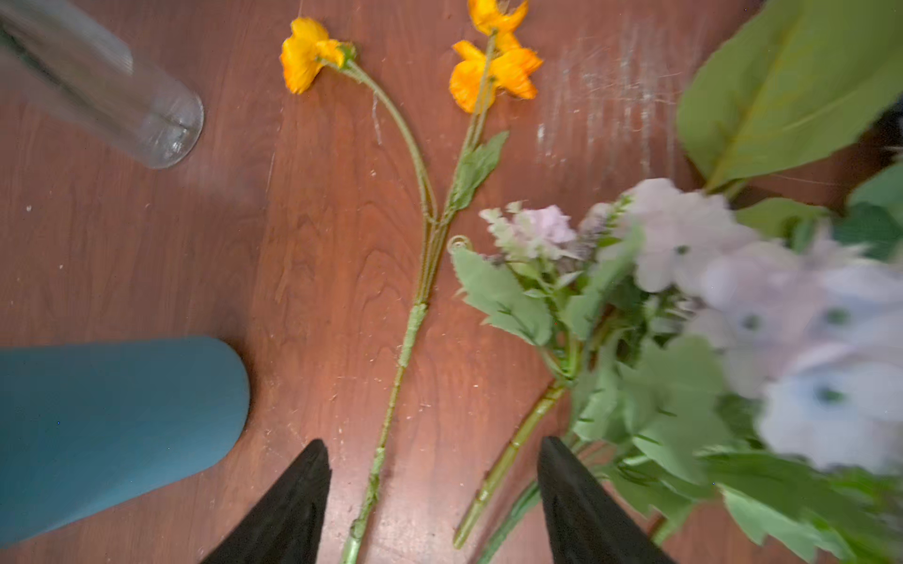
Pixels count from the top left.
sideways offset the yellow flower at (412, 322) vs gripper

From here, 0.020 meters to the left.

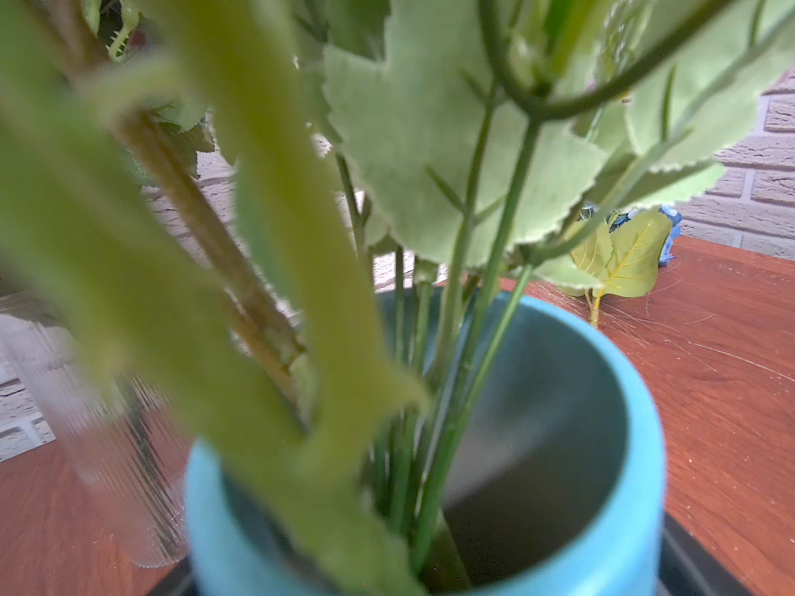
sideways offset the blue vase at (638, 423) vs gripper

From here, 0.036 meters to the right.

